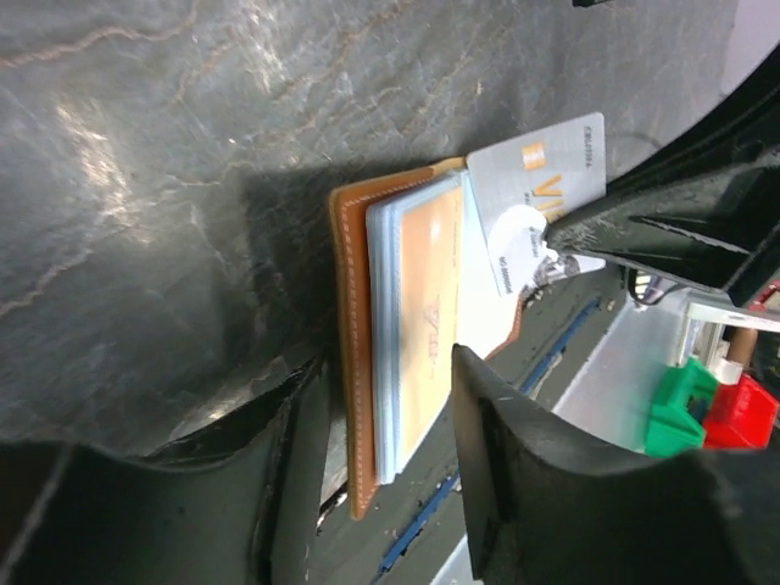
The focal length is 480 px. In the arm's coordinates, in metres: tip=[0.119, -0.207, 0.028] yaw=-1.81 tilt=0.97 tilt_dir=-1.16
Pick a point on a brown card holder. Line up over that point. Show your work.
Brown card holder: pixel (350, 200)
Where the gripper would land: (390, 356)
Gap right in the image ≈ -0.012 m
Gap up in the image ≈ 0.050 m
Image right, in the arm's axes = (cos(yaw), sin(yaw)) = (cos(-1.81), sin(-1.81)) = (-0.237, -0.972)
Image up, in the arm's axes = (-sin(yaw), cos(yaw)) = (0.972, -0.237)
Move = gap right × image right + gap up × image up = -0.012 × (-0.237, -0.972) + 0.050 × (0.972, -0.237) = (0.051, 0.000) m
Goal = tip + move = (0.119, -0.207) + (0.051, 0.000) = (0.170, -0.207) m
Distance to move = √(0.051² + 0.000²) = 0.051 m
Lined up before moving (within 0.02 m)? 0.051 ≥ 0.02, so no
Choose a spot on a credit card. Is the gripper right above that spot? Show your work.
Credit card: pixel (531, 177)
Where the gripper would land: (390, 356)
Gap right in the image ≈ 0.089 m
Gap up in the image ≈ 0.048 m
Image right, in the arm's axes = (cos(yaw), sin(yaw)) = (cos(-1.81), sin(-1.81)) = (-0.237, -0.972)
Image up, in the arm's axes = (-sin(yaw), cos(yaw)) = (0.972, -0.237)
Move = gap right × image right + gap up × image up = 0.089 × (-0.237, -0.972) + 0.048 × (0.972, -0.237) = (0.026, -0.098) m
Goal = tip + move = (0.119, -0.207) + (0.026, -0.098) = (0.145, -0.305) m
Distance to move = √(0.026² + (-0.098)²) = 0.101 m
Lined up (within 0.02 m)? 0.101 ≥ 0.02, so no
